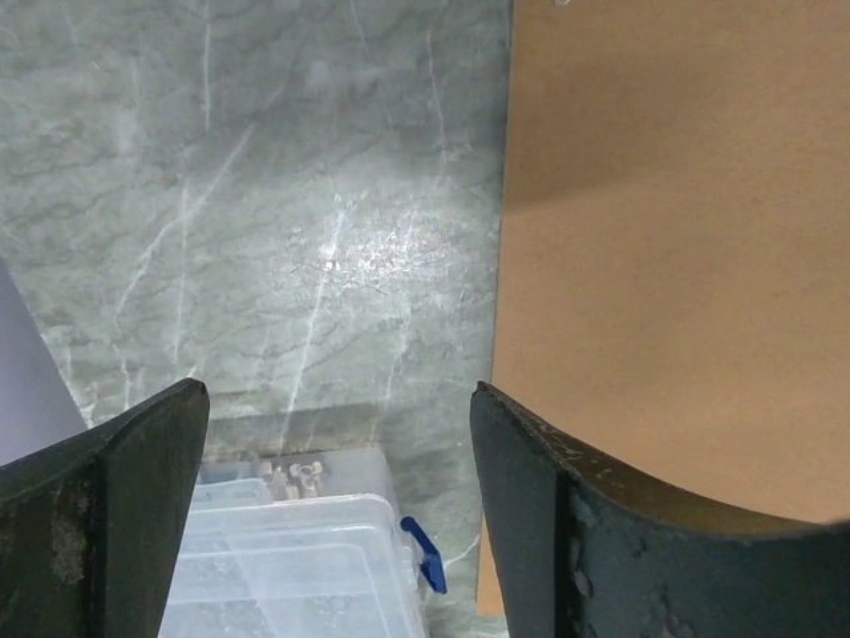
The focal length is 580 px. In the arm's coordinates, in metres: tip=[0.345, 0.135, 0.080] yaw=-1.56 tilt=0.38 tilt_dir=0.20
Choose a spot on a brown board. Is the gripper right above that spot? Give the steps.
Brown board: pixel (711, 344)
Where the gripper would land: (358, 277)
Gap right in the picture ≈ 0.133 m
Gap up in the picture ≈ -0.022 m
Picture right, in the arm's axes = (cos(yaw), sin(yaw)) = (cos(-1.56), sin(-1.56)) = (0.011, -1.000)
Picture up, in the arm's axes = (-sin(yaw), cos(yaw)) = (1.000, 0.011)
Move = gap right × picture right + gap up × picture up = 0.133 × (0.011, -1.000) + (-0.022) × (1.000, 0.011) = (-0.021, -0.133) m
New position = tip + move = (0.345, 0.135) + (-0.021, -0.133) = (0.324, 0.002) m
Length of the move = √((-0.021)² + (-0.133)²) = 0.135 m
Lined up (within 0.02 m)? 0.135 ≥ 0.02, so no
